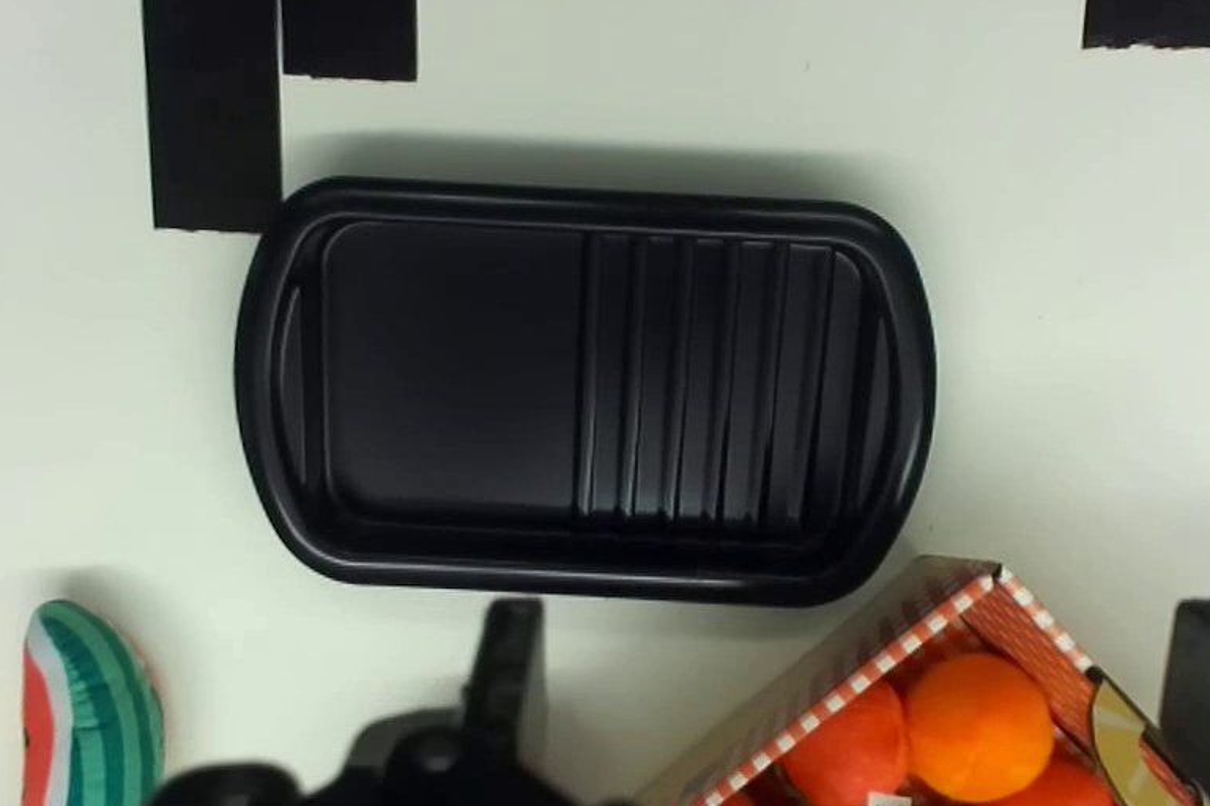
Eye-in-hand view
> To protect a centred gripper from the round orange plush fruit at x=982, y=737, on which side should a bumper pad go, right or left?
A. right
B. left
A.
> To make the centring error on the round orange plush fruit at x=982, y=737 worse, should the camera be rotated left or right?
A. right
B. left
B.
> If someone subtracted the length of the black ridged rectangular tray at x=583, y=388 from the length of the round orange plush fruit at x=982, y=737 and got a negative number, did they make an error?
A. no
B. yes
A.
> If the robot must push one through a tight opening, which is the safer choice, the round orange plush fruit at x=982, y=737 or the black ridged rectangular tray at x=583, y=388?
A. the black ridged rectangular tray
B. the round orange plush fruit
B.
